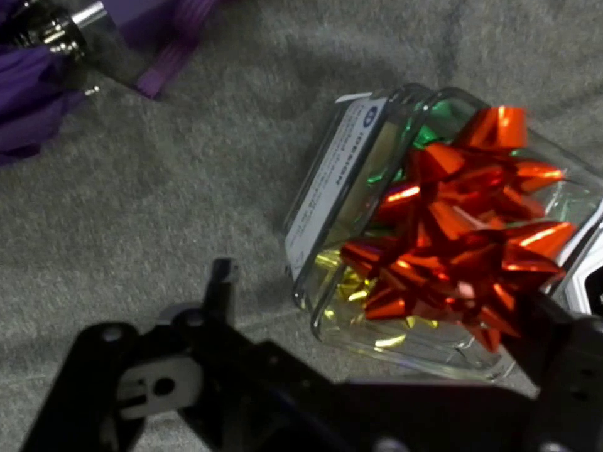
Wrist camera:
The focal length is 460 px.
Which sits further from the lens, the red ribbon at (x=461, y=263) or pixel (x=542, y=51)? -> pixel (x=542, y=51)
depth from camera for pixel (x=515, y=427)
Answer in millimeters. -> 85 millimeters
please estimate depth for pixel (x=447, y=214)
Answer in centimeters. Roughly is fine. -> 15 centimeters
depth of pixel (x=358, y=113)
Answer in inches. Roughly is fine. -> 8 inches
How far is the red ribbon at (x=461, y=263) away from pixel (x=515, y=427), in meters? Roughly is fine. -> 0.06 meters
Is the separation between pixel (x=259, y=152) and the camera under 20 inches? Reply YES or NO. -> YES
